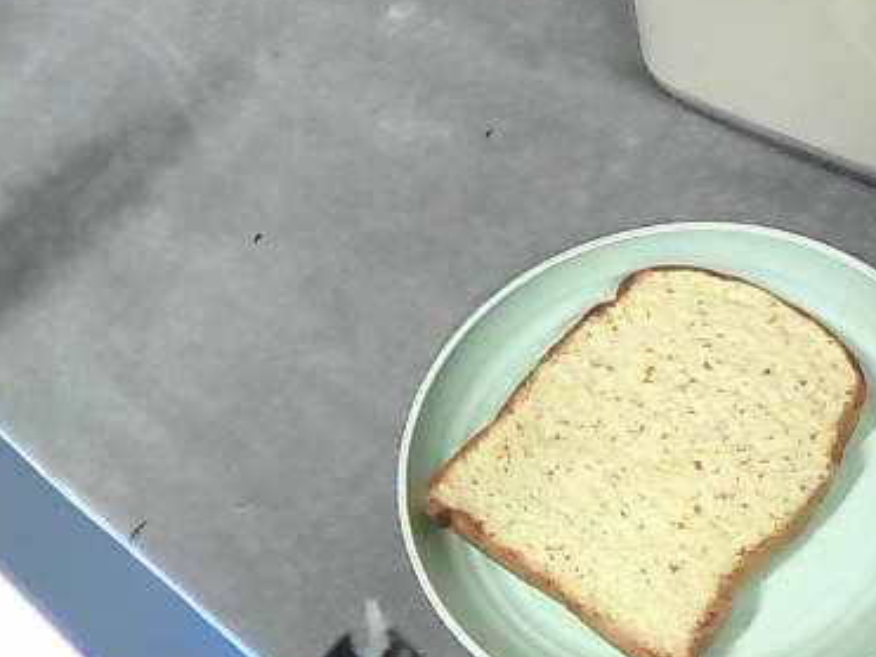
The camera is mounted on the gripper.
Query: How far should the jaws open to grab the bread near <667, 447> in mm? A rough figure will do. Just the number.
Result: 110
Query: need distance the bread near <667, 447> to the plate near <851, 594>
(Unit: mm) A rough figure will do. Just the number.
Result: 77
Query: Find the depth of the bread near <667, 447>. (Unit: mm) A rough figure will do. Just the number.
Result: 380
